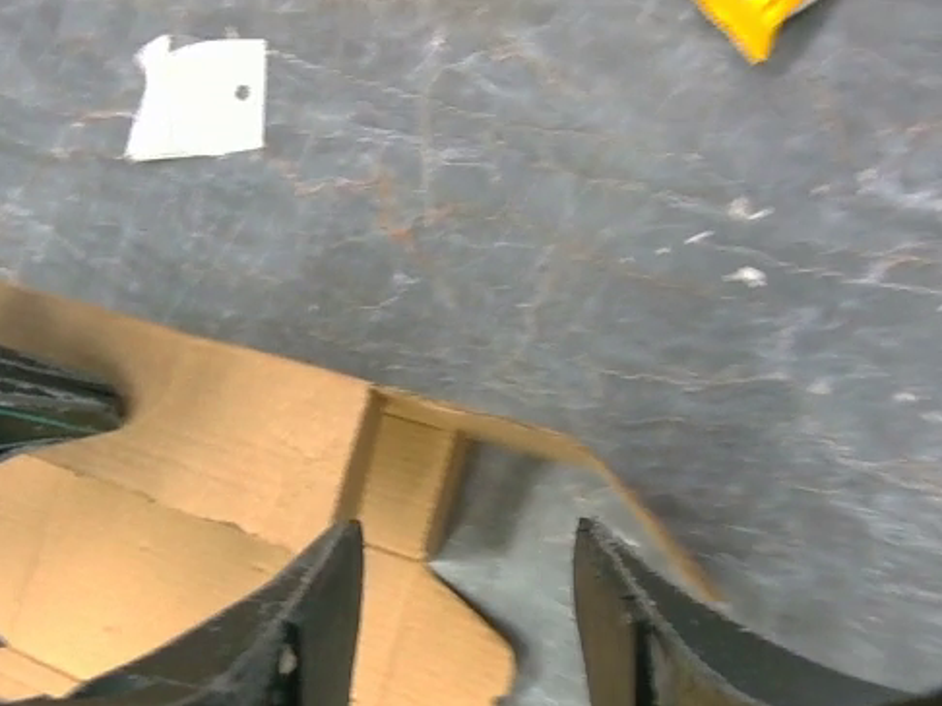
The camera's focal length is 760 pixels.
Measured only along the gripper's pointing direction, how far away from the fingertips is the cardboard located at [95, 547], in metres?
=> 0.090 m
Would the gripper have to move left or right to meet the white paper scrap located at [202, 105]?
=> Left
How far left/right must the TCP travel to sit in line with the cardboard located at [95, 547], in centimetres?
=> 15.7 cm to the left
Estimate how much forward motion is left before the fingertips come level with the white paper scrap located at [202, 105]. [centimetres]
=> 25.1 cm
